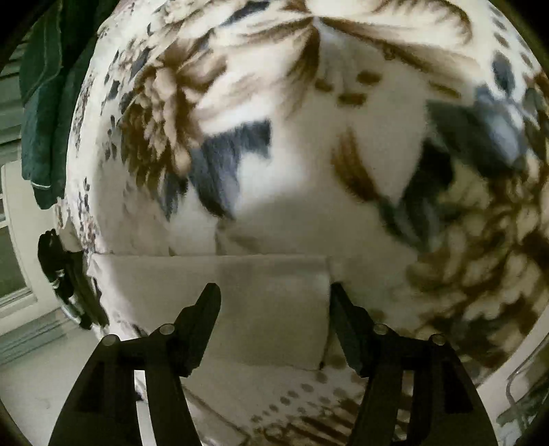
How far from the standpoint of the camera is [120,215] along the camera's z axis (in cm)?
14.5

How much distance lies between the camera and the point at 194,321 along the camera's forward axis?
7.9 centimetres

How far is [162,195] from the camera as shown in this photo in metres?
0.114

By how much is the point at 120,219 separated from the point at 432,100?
216mm

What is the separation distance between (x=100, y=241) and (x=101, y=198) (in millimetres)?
57

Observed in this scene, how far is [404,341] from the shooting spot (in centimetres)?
5.9

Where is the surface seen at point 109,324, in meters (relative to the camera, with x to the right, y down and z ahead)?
(-0.314, 0.178, 0.278)

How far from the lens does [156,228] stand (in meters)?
0.125

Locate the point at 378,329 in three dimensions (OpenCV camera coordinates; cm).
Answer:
(4.0, 3.7, 6.6)

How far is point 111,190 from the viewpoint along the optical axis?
146 millimetres

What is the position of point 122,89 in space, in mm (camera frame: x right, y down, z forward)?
(-130, -122, 113)

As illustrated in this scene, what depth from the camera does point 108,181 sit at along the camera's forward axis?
14.5 centimetres

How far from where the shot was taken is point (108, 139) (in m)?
0.135

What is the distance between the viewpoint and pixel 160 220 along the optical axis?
121 millimetres
